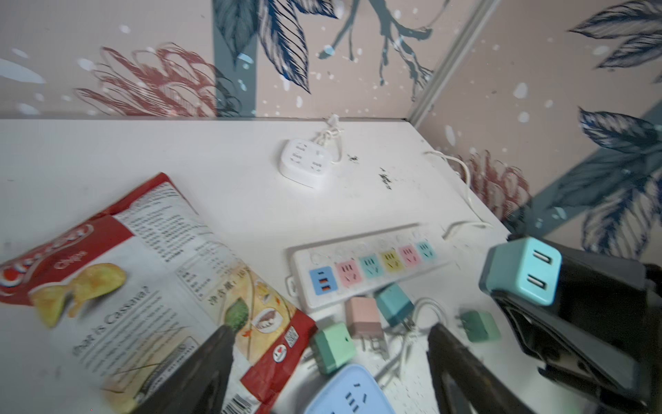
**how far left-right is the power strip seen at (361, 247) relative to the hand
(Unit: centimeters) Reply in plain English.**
The lateral shift required before the jaws line up with the power strip seen at (361, 247) is 5.6 cm right.

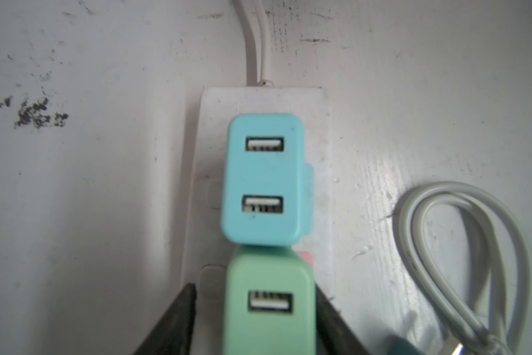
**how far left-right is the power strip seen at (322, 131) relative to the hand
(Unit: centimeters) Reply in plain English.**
The lateral shift required before the jaws line up with the power strip seen at (322, 131) is 4.1 cm right.

